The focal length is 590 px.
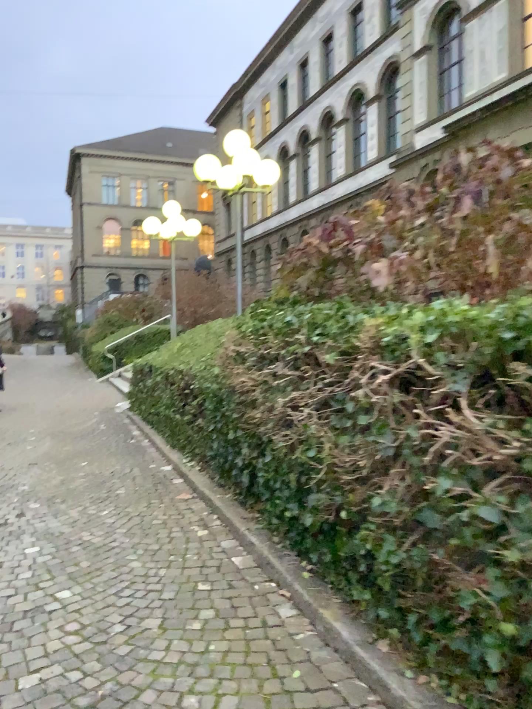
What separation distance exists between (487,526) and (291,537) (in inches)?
68.1

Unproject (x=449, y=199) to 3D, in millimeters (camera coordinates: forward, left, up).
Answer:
(3545, -1112, 891)

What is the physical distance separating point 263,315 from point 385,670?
2570 millimetres

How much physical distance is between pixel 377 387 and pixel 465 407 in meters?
0.41

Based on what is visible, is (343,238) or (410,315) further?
(343,238)

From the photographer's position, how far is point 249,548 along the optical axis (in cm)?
374

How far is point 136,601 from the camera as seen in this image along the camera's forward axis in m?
3.13

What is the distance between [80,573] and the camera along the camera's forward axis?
3516 mm

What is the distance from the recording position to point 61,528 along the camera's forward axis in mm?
4301

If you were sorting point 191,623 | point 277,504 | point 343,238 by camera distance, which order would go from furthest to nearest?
point 343,238, point 277,504, point 191,623

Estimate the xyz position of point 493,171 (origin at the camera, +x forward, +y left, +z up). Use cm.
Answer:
(364, -142, 109)

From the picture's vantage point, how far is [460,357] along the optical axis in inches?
90.4

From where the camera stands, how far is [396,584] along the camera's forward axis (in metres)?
2.57

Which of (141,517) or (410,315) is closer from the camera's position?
(410,315)

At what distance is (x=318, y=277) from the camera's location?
4.42 m

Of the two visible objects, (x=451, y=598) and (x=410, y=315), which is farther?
(x=410, y=315)

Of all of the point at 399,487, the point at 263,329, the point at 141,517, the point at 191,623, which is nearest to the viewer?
the point at 399,487

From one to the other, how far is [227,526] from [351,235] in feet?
7.28

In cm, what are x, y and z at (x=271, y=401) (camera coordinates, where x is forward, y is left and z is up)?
(400, -5, -37)

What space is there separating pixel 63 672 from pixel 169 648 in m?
0.46

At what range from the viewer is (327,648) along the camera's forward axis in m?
2.65

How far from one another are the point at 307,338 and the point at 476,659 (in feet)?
6.60

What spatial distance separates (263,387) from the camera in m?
4.11
